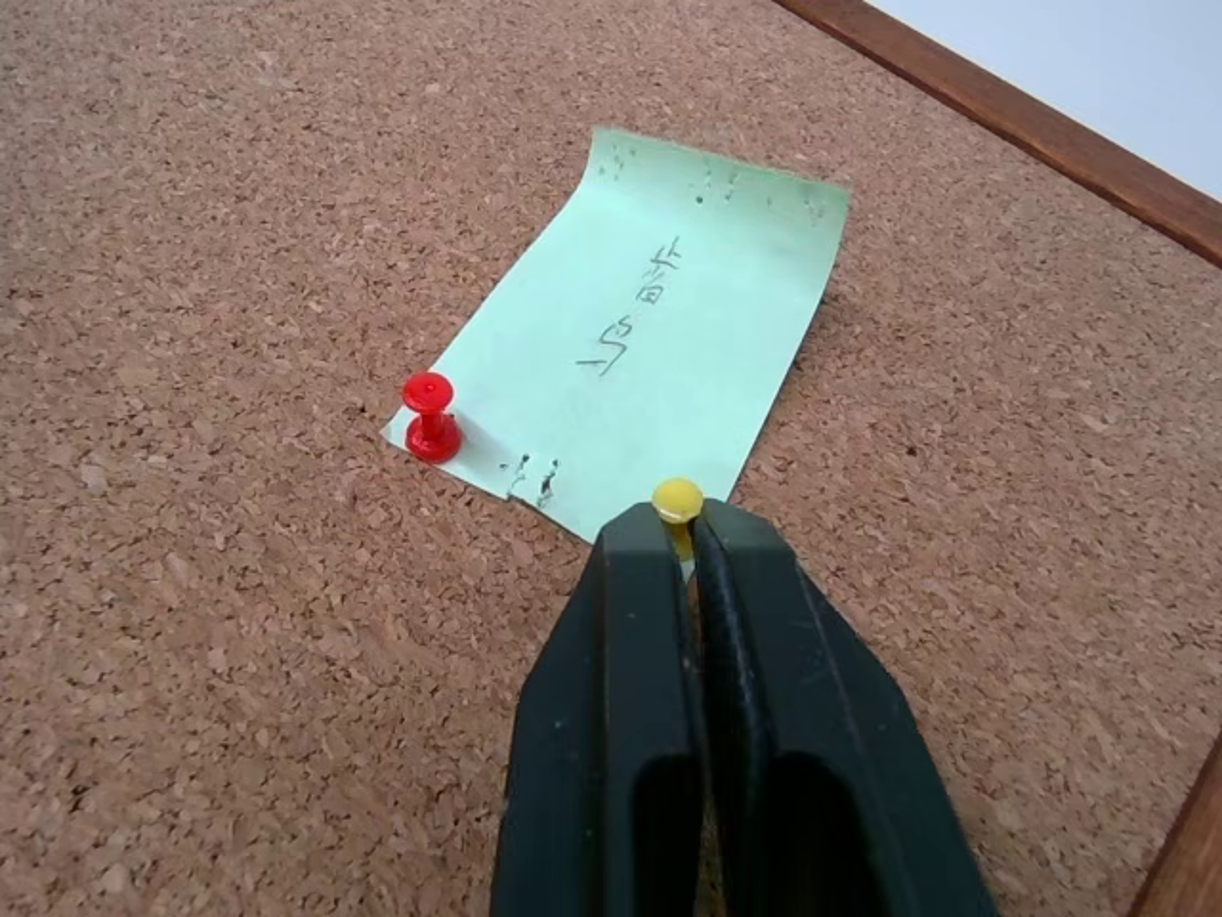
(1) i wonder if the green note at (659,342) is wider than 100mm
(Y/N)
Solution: N
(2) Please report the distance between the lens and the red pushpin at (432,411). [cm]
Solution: about 10.2cm
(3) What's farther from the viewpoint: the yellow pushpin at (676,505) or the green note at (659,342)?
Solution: the green note
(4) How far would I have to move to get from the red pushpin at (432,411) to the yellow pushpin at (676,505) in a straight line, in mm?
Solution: about 35mm
